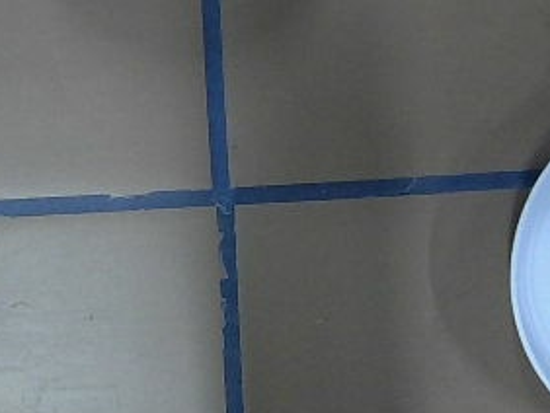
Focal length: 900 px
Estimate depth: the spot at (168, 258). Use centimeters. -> About 50 cm
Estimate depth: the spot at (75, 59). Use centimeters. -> About 49 cm
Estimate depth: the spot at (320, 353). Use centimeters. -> About 52 cm
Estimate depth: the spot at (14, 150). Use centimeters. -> About 49 cm
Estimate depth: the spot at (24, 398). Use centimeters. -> About 50 cm
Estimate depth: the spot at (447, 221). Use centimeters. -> About 52 cm
